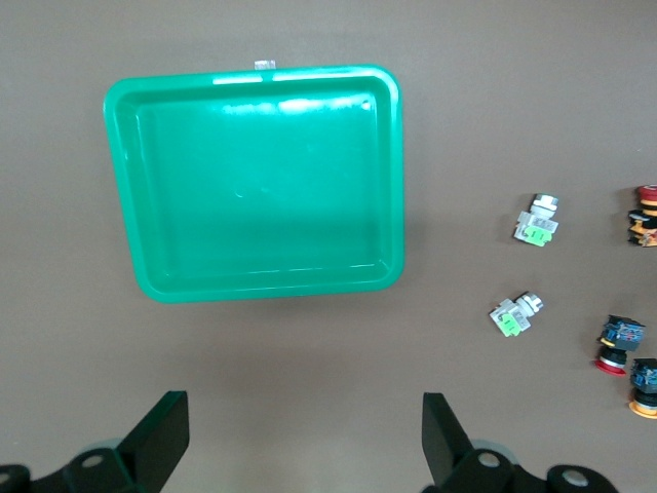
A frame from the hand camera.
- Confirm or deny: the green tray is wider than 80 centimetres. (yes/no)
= No
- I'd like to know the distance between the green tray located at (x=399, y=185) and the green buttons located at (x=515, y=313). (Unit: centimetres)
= 23.2
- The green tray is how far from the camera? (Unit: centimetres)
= 47.7
